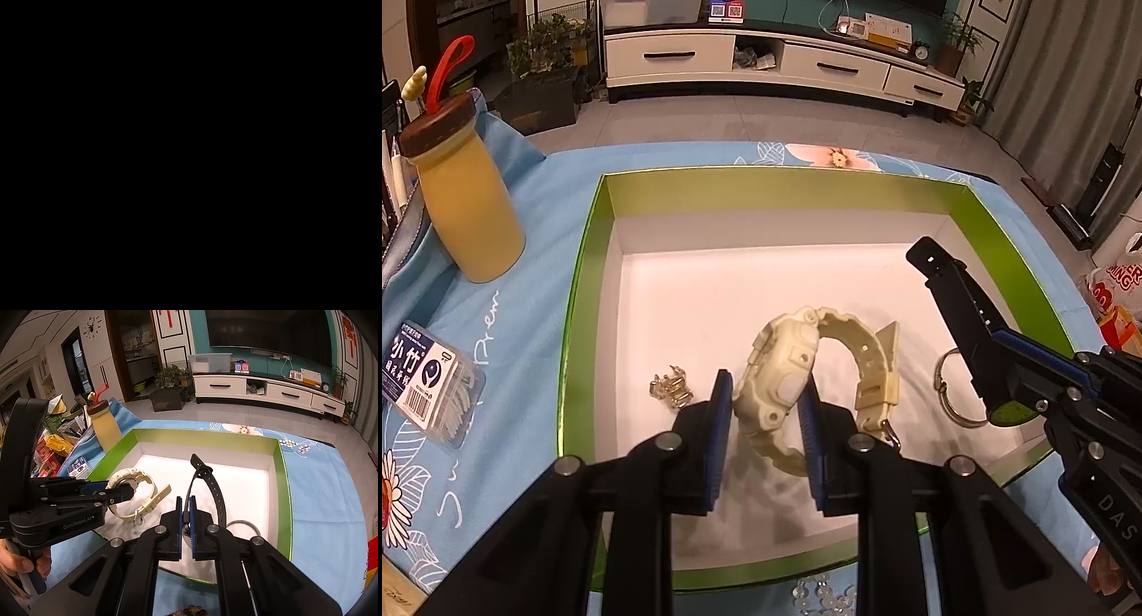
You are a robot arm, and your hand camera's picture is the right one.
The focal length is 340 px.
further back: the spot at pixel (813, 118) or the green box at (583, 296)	the spot at pixel (813, 118)
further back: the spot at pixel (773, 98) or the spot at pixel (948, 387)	the spot at pixel (773, 98)
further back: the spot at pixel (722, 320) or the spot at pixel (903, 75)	the spot at pixel (903, 75)
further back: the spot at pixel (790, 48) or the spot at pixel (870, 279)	the spot at pixel (790, 48)
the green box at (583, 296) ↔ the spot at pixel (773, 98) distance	171.1 cm
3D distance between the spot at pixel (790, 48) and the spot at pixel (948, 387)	164.1 cm
